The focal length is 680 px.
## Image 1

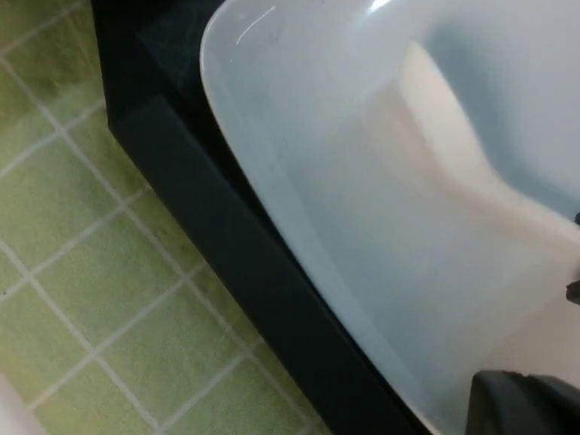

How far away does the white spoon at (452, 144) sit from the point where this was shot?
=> The depth is 0.308 meters.
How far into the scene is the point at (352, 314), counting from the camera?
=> 0.272 meters.
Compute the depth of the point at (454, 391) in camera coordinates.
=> 0.287 meters, roughly.
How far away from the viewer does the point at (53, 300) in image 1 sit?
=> I'd estimate 0.265 meters.
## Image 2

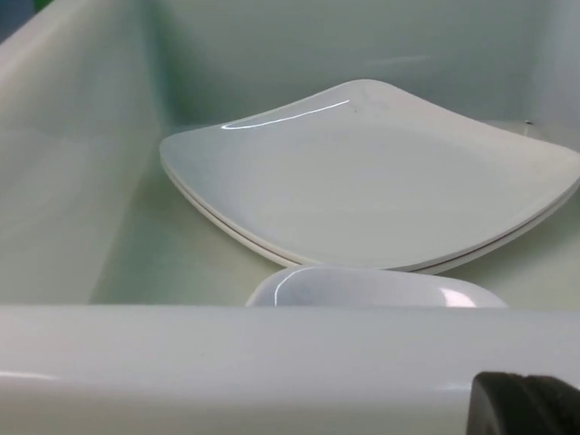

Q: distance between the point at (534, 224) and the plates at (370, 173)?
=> It comes to 0.123 meters.
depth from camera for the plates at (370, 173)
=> About 0.497 meters from the camera.
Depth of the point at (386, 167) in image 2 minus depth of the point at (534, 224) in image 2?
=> Close to 0.084 meters.
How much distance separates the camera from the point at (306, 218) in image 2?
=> It's about 0.441 meters away.
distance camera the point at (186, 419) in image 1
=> About 0.267 meters from the camera.
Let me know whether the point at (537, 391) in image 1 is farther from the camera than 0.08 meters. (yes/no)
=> yes
